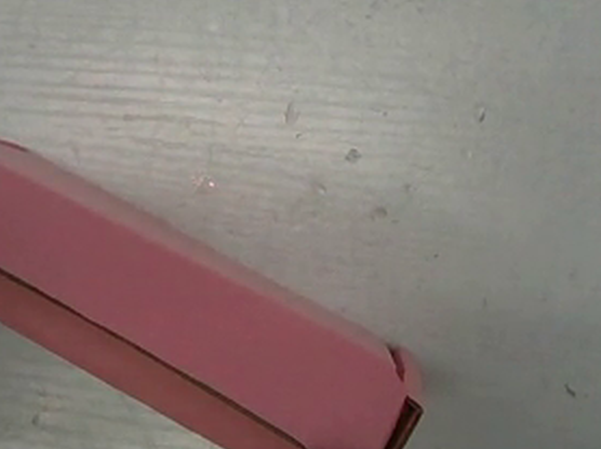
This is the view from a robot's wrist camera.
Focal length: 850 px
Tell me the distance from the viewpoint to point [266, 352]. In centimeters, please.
15.0 cm
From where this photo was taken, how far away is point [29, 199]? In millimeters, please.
163 mm
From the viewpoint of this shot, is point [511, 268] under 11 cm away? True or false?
false
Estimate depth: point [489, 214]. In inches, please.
9.2 in
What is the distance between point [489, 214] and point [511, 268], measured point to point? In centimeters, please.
1.6 cm
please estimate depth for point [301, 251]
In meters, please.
0.238 m
